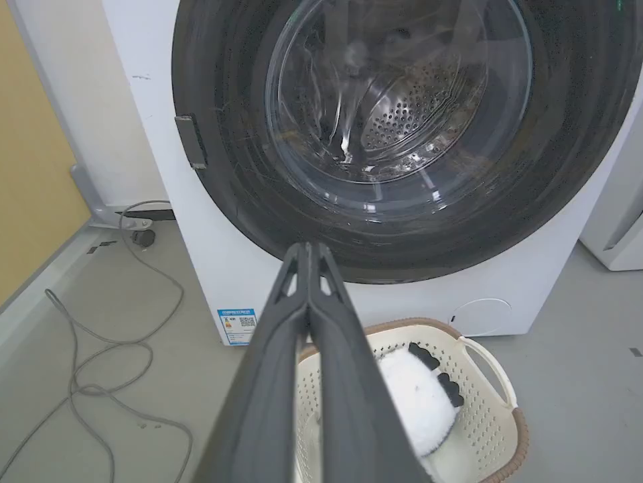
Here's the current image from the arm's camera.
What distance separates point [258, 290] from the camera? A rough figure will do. 56 cm
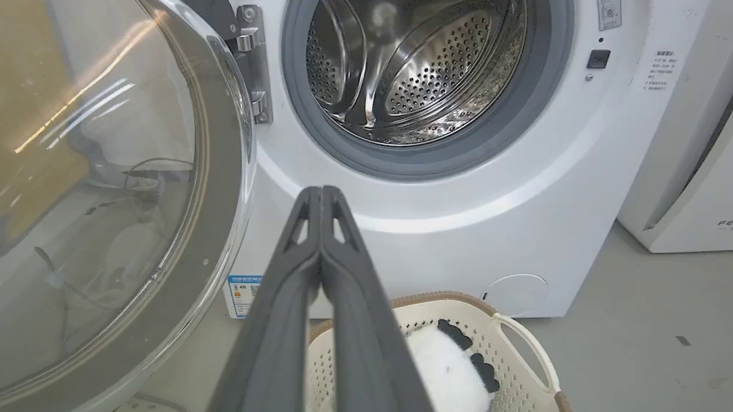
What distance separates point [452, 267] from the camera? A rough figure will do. 59 cm
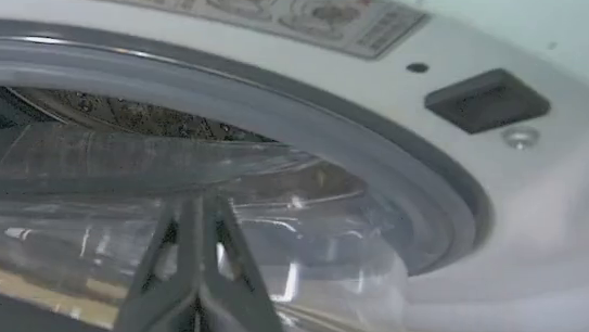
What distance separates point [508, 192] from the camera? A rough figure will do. 21 cm
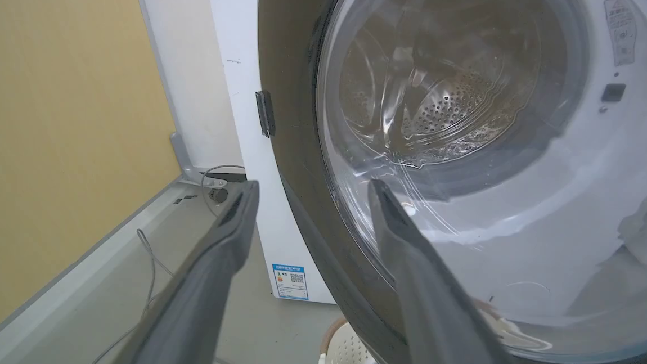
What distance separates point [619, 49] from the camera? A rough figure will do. 30 cm
